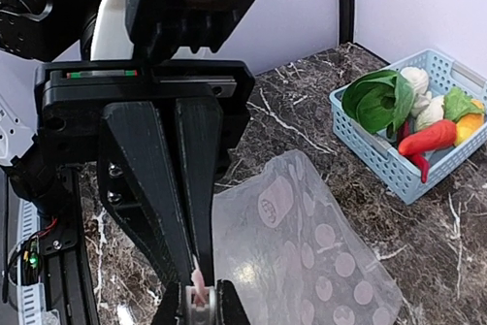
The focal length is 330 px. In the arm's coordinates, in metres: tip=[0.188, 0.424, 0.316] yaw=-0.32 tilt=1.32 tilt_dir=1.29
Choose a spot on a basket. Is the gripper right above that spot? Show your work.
Basket: pixel (397, 172)
Where the gripper would land: (200, 295)
Offset right in the picture ≈ 0.232 m
Offset up in the picture ≈ 0.229 m
Picture right, in the arm's axes = (cos(yaw), sin(yaw)) = (cos(-0.32), sin(-0.32)) = (0.949, -0.315)
Picture up, in the arm's axes = (-sin(yaw), cos(yaw)) = (0.315, 0.949)
Move = offset right × picture right + offset up × picture up = 0.232 × (0.949, -0.315) + 0.229 × (0.315, 0.949) = (0.292, 0.144) m
Target = tip + move = (0.188, 0.424) + (0.292, 0.144) = (0.480, 0.568) m
Distance to move = √(0.292² + 0.144²) = 0.326 m
Lined up (within 0.02 m)? 0.326 ≥ 0.02, so no
